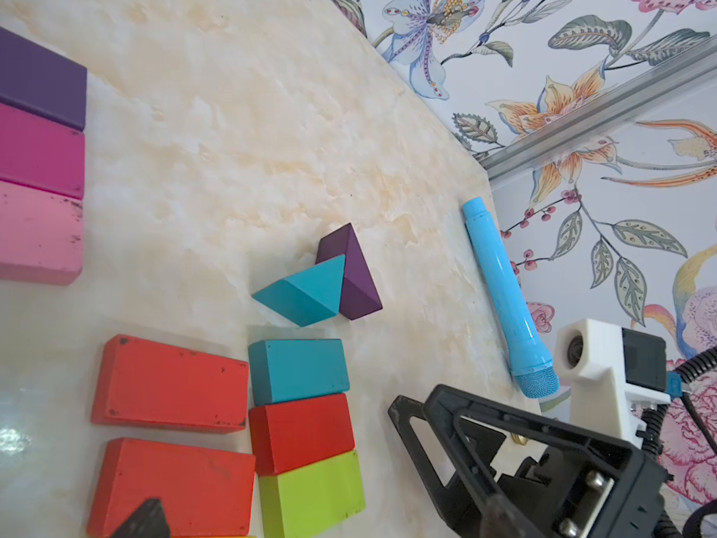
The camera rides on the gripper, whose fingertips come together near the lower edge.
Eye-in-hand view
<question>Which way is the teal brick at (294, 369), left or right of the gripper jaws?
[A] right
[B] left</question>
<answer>[B] left</answer>
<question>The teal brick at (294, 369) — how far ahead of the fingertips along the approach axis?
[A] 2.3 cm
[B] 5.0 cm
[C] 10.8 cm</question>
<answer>[C] 10.8 cm</answer>
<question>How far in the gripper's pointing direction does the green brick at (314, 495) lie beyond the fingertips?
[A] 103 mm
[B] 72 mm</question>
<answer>[B] 72 mm</answer>
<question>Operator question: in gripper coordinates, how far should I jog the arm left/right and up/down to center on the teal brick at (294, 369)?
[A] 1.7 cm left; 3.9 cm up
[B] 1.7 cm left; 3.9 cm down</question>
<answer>[B] 1.7 cm left; 3.9 cm down</answer>
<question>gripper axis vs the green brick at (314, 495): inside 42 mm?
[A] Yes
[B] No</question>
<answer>[B] No</answer>
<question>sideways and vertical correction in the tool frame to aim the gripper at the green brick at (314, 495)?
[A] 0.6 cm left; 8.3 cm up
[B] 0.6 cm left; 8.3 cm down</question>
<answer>[B] 0.6 cm left; 8.3 cm down</answer>
